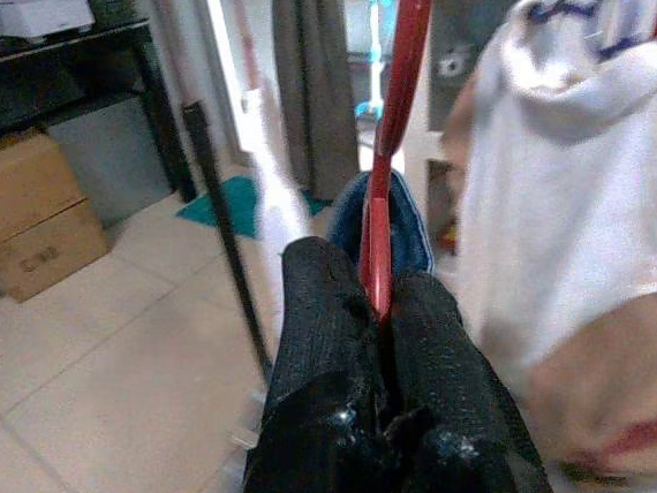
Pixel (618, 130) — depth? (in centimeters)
Estimated at 26.3 centimeters.
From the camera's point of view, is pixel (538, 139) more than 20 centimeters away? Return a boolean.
True
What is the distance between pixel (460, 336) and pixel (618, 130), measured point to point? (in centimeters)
My estimate is 25.4 centimeters.
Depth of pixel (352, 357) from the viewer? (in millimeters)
Maybe 64 millimeters.
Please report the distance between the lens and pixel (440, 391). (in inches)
Its depth is about 2.4 inches.
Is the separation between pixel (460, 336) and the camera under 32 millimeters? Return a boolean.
False
